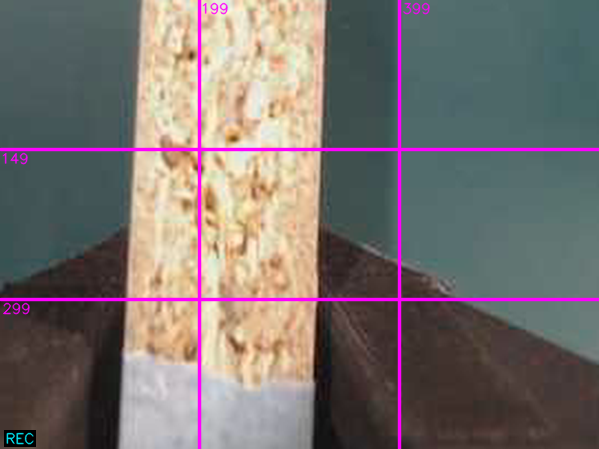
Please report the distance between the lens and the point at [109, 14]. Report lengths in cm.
About 16.6 centimetres from the camera.
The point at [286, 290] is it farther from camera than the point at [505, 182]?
no
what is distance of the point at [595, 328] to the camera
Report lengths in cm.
Around 17.4 centimetres.
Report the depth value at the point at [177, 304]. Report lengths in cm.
11.2 centimetres.
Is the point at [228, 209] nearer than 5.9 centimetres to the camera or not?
no
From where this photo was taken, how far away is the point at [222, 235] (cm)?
Around 11.2 centimetres.
